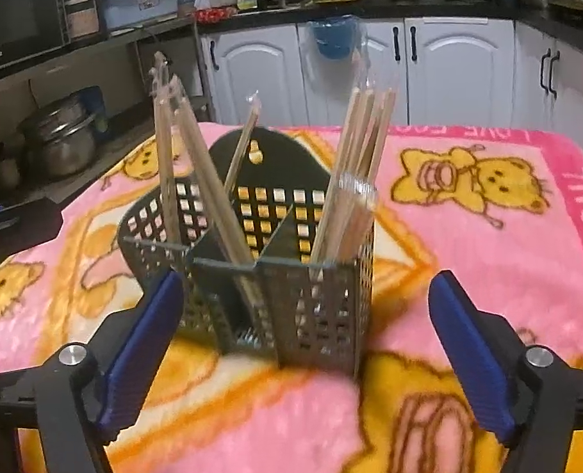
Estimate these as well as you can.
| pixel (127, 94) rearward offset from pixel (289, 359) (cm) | 130.7 |
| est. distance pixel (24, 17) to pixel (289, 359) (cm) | 97.0 |
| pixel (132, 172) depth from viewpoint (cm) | 63.3 |
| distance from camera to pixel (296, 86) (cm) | 147.0 |
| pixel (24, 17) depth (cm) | 67.9 |
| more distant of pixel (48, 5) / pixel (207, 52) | pixel (207, 52) |
